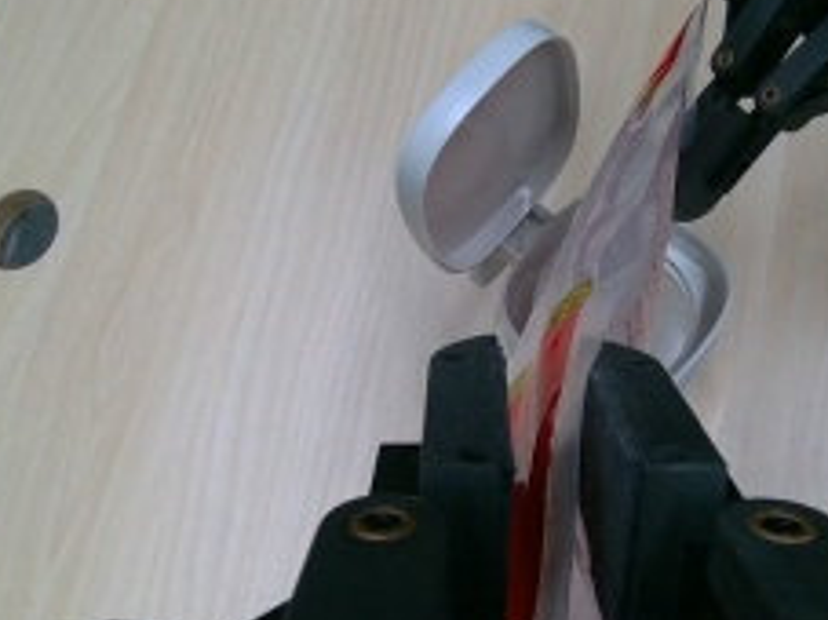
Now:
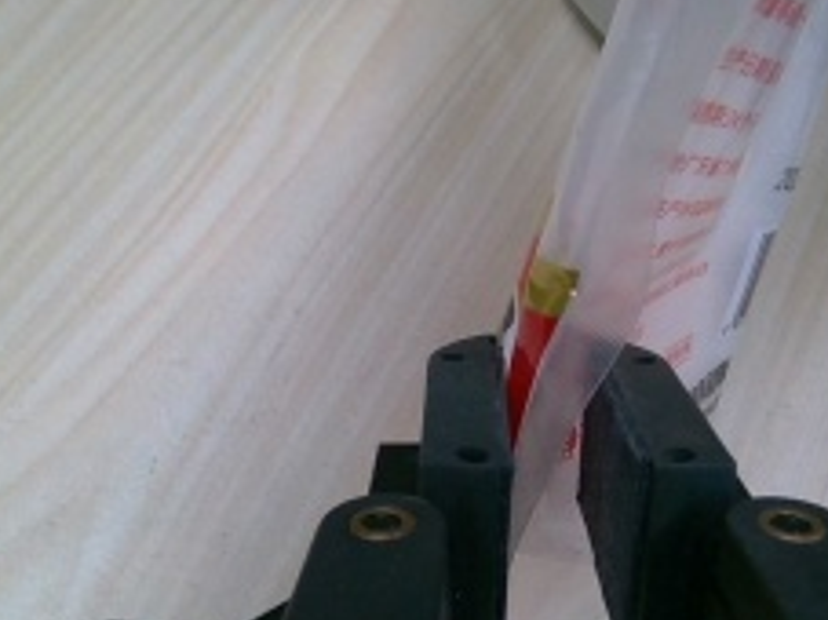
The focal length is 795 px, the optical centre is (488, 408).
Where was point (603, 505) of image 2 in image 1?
on the gripper
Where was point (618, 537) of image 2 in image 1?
on the gripper
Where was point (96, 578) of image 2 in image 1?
out of view
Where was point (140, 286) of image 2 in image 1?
out of view
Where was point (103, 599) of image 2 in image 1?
out of view
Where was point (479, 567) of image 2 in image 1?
on the gripper
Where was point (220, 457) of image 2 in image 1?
out of view
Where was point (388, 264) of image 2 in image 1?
out of view
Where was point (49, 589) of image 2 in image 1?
out of view
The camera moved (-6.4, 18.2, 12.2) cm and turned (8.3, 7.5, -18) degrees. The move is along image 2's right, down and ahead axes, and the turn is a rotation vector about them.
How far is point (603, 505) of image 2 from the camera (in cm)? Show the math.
Same point in image 1: it moves with the camera, so can't triangulate
Depth ≈ 9.7 cm
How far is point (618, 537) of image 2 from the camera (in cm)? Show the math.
Same point in image 1: it moves with the camera, so can't triangulate
Depth ≈ 9.0 cm
